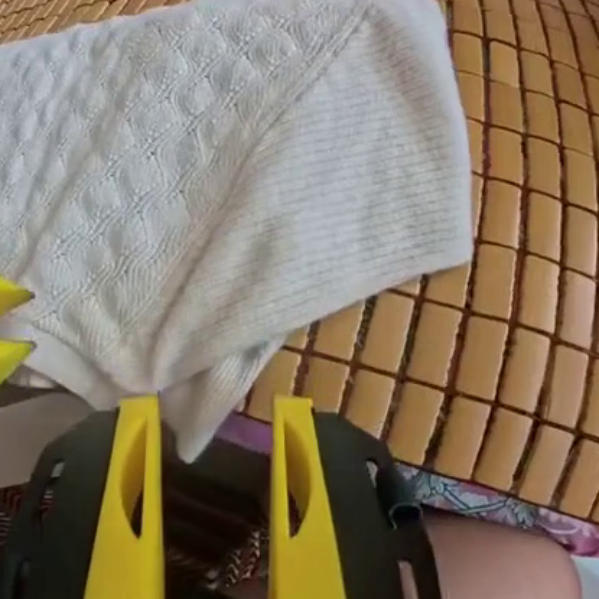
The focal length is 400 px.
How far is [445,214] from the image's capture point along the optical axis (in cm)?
19.7

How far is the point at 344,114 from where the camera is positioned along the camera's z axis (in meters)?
0.219

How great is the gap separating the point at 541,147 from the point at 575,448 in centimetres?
15.8

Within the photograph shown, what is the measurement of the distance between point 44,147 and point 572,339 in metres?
0.350

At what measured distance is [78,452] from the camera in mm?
79

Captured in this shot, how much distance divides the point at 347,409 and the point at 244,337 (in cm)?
6.0

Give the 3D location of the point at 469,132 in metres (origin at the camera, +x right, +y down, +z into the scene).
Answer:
(0.096, -0.096, 0.216)

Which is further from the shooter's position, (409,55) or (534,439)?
(409,55)

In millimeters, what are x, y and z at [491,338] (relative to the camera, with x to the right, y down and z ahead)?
(92, 15, 185)

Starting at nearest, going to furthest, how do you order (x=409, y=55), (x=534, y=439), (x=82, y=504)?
(x=82, y=504)
(x=534, y=439)
(x=409, y=55)

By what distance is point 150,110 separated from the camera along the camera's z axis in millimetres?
245

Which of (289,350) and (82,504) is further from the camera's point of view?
(289,350)

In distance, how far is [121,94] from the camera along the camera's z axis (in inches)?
10.11

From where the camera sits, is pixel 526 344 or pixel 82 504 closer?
pixel 82 504

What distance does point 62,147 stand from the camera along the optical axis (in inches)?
9.88

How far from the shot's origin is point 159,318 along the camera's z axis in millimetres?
204

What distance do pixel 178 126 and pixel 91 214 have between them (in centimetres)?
7.5

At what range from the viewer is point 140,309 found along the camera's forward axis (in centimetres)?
20.6

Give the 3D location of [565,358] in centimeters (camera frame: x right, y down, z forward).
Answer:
(13.1, 2.1, 17.8)

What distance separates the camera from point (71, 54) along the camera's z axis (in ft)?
0.945

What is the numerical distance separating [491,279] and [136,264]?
183 mm

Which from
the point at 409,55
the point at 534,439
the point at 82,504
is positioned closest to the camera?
the point at 82,504

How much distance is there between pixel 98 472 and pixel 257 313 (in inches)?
4.91
